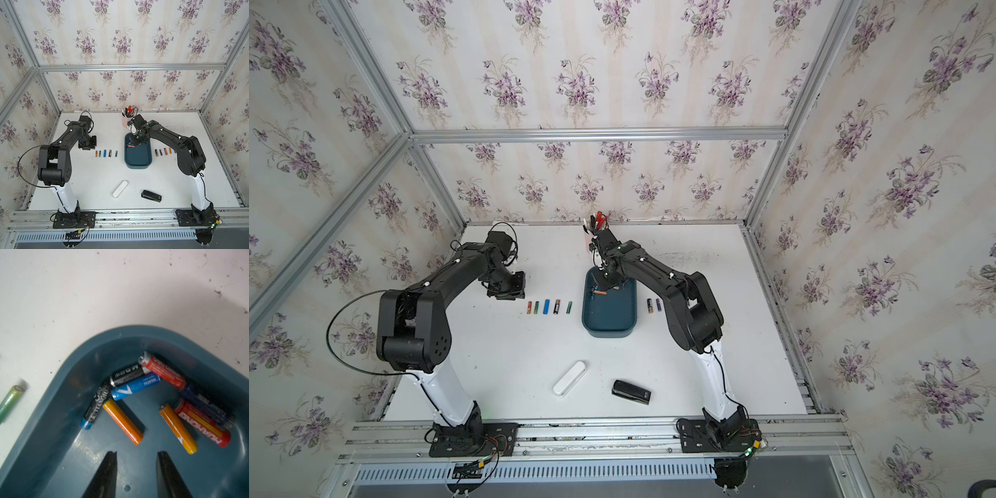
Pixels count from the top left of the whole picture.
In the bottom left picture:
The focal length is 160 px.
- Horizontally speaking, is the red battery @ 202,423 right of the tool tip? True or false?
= true
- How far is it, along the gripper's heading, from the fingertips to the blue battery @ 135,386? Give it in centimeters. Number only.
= 5.2
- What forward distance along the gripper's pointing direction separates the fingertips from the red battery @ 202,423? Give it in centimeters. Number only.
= 3.5
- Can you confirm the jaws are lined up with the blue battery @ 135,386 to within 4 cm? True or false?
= true
